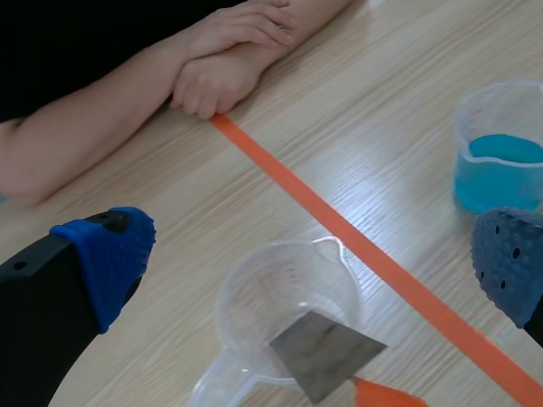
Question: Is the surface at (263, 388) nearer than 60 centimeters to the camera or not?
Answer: Yes

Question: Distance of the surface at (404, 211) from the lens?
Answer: Around 37.0 centimeters

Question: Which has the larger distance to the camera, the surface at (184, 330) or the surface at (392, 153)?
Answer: The surface at (392, 153)

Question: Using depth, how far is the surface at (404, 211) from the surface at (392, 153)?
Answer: Around 7.4 centimeters

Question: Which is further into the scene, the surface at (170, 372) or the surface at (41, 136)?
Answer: The surface at (41, 136)

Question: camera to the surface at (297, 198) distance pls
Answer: Around 40.8 centimeters

